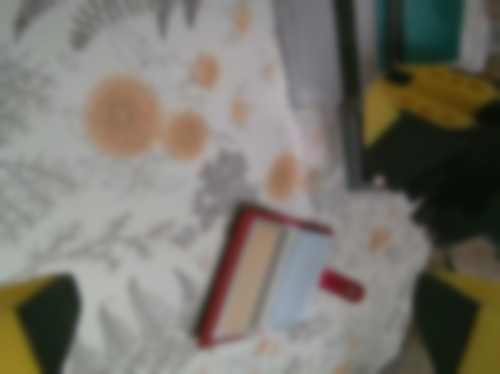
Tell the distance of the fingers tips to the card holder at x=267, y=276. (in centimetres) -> 19.8
